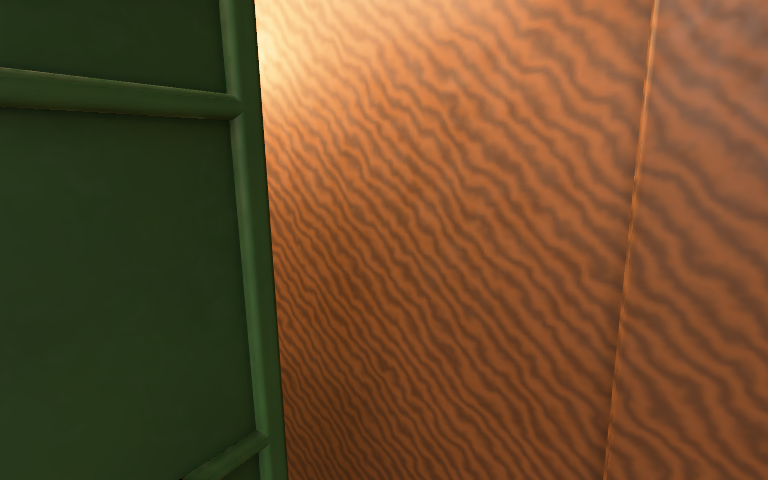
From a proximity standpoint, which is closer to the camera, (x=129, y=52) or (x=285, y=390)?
(x=129, y=52)

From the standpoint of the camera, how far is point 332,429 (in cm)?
116.0

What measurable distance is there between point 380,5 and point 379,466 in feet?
3.540

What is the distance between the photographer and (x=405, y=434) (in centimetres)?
100.5

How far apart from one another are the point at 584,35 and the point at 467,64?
0.195 m

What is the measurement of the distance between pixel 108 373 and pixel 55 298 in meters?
0.095

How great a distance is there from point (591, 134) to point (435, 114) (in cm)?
28.4

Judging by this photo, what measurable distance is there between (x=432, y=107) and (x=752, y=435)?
699mm

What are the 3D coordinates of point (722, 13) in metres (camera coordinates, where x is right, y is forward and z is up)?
(0.403, 0.499, 0.269)

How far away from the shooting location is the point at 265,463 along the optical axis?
1.958 feet

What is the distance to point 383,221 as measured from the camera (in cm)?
93.3

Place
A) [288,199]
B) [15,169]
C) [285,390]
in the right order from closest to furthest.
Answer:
[15,169] → [288,199] → [285,390]

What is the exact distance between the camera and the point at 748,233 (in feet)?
1.704

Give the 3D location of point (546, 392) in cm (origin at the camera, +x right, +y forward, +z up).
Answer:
(30.3, 78.1, -28.4)

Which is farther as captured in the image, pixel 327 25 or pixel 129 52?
pixel 327 25

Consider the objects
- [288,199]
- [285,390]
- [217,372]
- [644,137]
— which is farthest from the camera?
[285,390]

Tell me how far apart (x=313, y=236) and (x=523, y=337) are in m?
0.560

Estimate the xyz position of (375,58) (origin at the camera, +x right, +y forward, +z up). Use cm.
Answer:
(-1.8, 87.2, 37.8)

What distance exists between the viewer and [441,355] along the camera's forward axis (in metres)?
0.904

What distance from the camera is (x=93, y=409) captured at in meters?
0.417

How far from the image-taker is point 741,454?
56.3 cm

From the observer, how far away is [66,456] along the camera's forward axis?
1.320ft

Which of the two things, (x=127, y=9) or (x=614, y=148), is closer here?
(x=127, y=9)
